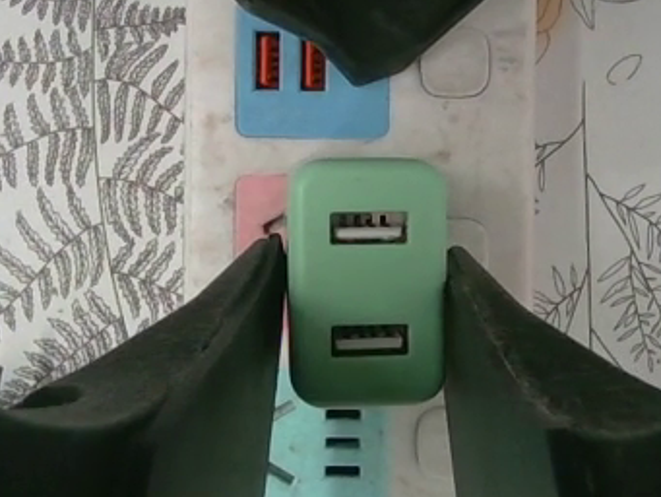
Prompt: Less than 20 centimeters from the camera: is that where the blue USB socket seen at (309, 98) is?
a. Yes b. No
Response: a. Yes

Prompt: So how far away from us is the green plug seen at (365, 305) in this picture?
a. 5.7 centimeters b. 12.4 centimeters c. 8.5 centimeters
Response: b. 12.4 centimeters

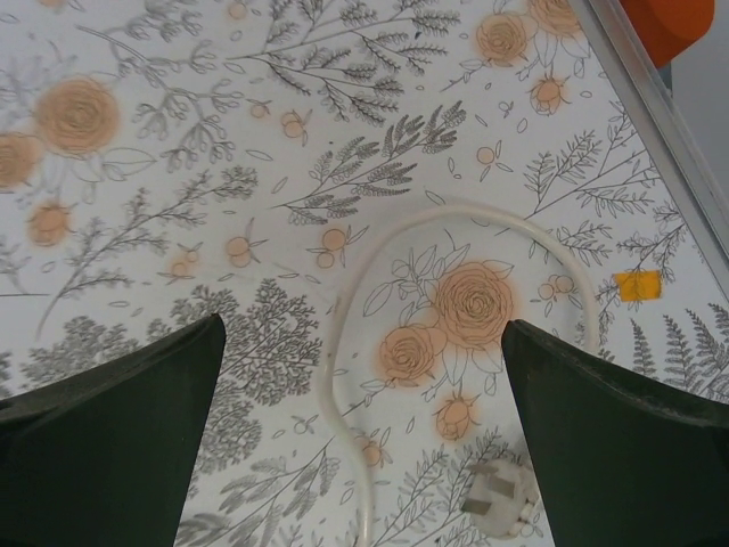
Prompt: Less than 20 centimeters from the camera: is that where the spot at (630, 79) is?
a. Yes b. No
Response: b. No

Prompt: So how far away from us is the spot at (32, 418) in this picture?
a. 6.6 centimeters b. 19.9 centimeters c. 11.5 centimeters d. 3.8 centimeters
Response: a. 6.6 centimeters

